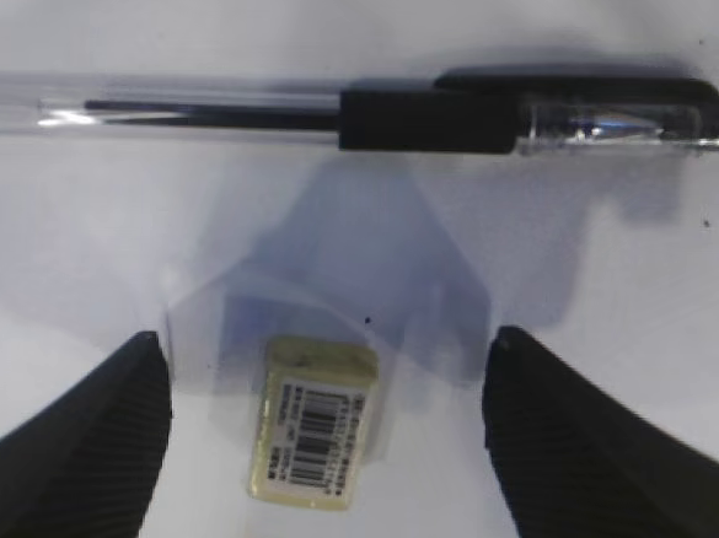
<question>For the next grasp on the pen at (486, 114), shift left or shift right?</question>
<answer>right</answer>
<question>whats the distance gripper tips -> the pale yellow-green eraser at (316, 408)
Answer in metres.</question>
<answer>0.012 metres</answer>
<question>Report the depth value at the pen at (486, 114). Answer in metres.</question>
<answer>0.101 metres</answer>
